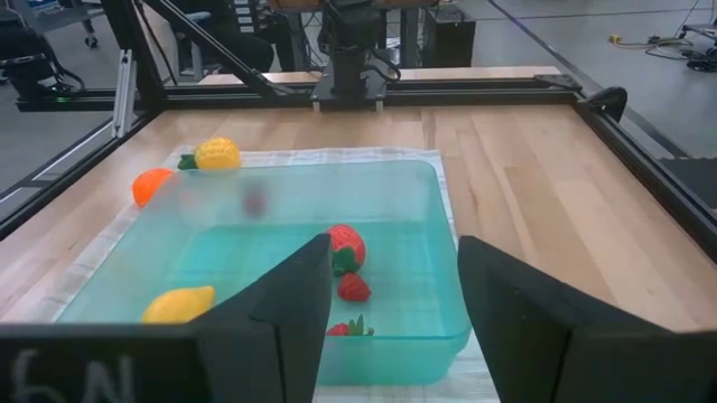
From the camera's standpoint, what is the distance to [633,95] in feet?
8.65

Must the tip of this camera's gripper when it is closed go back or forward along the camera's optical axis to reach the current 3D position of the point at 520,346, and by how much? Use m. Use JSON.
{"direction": "back", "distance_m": 0.036}

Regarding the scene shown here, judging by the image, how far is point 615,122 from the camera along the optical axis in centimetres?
49.7

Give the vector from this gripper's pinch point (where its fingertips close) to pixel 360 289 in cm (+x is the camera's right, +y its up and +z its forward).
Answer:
(-0.8, -5.2, 18.2)

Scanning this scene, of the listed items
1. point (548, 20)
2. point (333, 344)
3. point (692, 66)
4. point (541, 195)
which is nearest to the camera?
point (333, 344)

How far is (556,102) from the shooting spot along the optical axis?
59.4 centimetres

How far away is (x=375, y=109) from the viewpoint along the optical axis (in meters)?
0.62

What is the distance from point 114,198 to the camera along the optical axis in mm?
448

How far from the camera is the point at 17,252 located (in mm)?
379

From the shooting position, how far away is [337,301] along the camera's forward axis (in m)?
0.30

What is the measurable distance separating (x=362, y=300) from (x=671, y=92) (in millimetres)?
3389

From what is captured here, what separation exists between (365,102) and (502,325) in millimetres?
559

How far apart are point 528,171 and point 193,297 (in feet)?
1.29

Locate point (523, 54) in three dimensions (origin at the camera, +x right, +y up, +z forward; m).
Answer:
(1.613, 1.415, 3.479)

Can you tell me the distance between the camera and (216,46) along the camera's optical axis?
0.59 m

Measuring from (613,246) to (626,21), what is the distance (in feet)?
17.27

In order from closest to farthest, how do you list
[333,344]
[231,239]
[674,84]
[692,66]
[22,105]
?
[333,344], [231,239], [22,105], [674,84], [692,66]

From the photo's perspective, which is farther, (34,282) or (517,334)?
(34,282)

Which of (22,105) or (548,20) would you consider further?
(548,20)

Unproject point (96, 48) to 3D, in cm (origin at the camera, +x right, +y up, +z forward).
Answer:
(-277.3, 162.9, 384.4)

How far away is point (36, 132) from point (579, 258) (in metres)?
3.64

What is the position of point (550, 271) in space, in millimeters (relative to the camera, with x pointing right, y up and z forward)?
(173, -63, 322)

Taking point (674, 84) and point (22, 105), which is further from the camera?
point (674, 84)

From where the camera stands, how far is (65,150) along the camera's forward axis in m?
2.48

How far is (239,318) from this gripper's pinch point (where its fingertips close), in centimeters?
5.7

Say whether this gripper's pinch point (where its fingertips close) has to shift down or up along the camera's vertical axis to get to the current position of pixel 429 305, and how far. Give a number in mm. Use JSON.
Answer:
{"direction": "down", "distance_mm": 67}

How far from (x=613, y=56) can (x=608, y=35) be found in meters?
0.75
